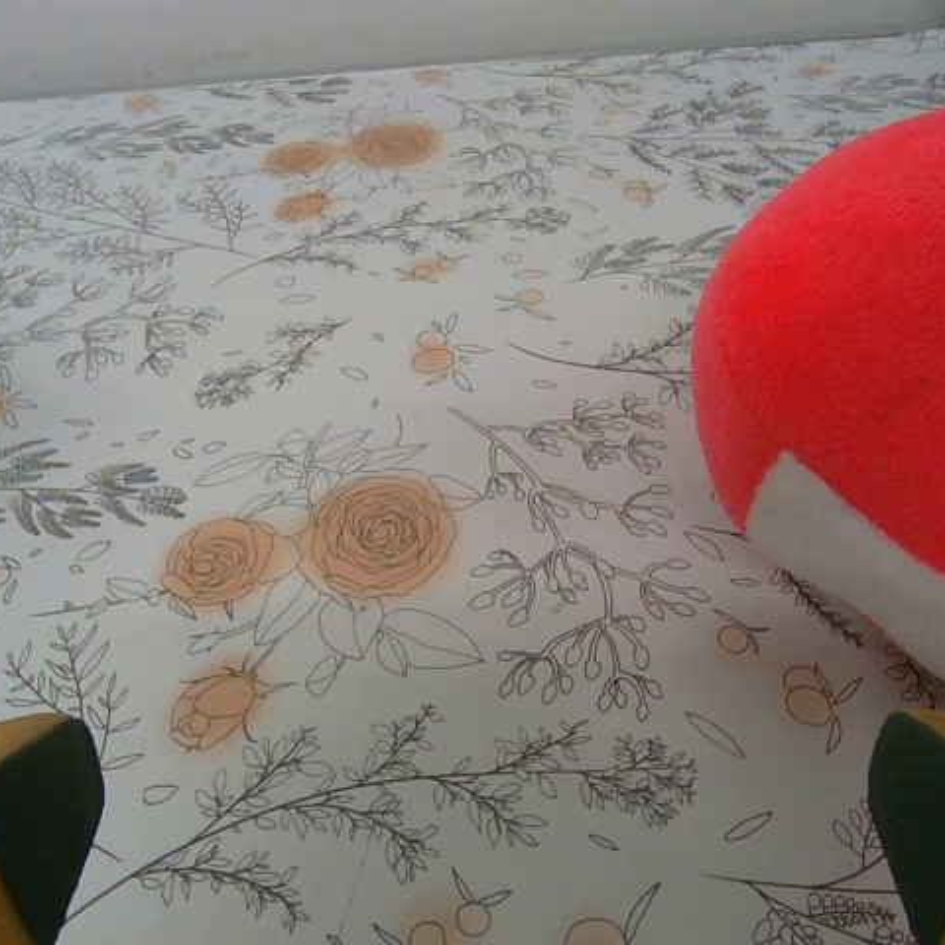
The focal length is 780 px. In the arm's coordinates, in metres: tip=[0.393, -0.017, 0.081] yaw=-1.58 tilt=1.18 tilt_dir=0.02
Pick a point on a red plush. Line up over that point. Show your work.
Red plush: at (922, 414)
Going straight down, the gripper lands at: (509, 895)
Gap right in the image ≈ 0.067 m
Gap up in the image ≈ 0.047 m
Image right, in the arm's axes = (cos(yaw), sin(yaw)) = (cos(-1.58), sin(-1.58)) = (-0.009, -1.000)
Image up, in the arm's axes = (-sin(yaw), cos(yaw)) = (1.000, -0.009)
Move = gap right · image right + gap up · image up = 0.067 · (-0.009, -1.000) + 0.047 · (1.000, -0.009) = (0.046, -0.067) m
Target = tip + move = (0.393, -0.017) + (0.046, -0.067) = (0.439, -0.084) m
Distance to move = √(0.046² + (-0.067)²) = 0.081 m
Lined up to begin with (within 0.02 m)? 0.081 ≥ 0.02, so no
